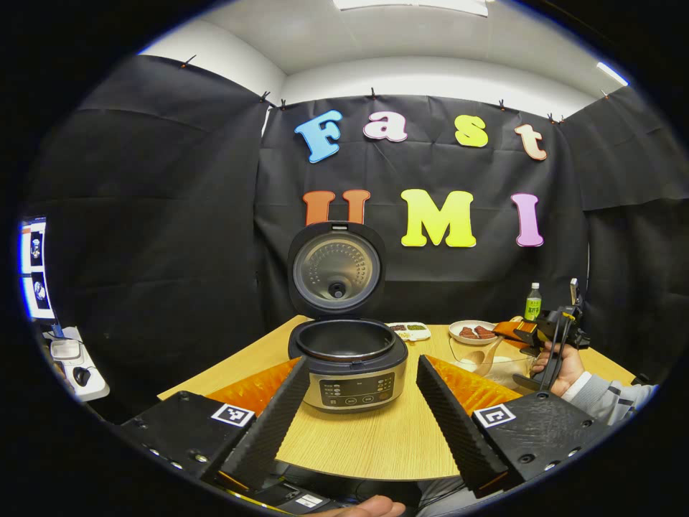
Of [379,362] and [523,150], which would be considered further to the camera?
[523,150]

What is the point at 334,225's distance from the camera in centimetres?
46.6

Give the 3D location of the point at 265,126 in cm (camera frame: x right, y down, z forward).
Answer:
(-49.4, -87.2, 107.4)

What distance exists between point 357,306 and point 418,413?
0.311 meters

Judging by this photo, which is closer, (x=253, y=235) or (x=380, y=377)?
(x=380, y=377)

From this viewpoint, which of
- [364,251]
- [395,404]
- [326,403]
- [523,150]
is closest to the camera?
[326,403]

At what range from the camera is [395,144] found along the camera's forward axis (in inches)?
38.82

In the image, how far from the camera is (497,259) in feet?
2.884

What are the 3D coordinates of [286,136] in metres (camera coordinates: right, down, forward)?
(-0.347, -0.760, 1.078)

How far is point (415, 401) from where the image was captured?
1.191 ft

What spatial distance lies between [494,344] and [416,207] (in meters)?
0.782

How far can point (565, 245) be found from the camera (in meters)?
0.757

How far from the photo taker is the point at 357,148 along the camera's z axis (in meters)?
1.025

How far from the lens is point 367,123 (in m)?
1.004

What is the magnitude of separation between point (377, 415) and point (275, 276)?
89.0 centimetres

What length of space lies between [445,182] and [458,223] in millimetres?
233

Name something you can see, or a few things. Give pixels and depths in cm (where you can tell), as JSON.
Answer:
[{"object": "green bottle", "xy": [532, 303], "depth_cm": 62.0}, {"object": "wooden bench", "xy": [374, 445]}, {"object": "white plate", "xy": [474, 331], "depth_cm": 71.4}, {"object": "small divided dish", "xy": [408, 331], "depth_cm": 76.9}, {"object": "rice cooker", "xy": [349, 362], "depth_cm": 33.1}]

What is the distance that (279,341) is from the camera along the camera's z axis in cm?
68.8
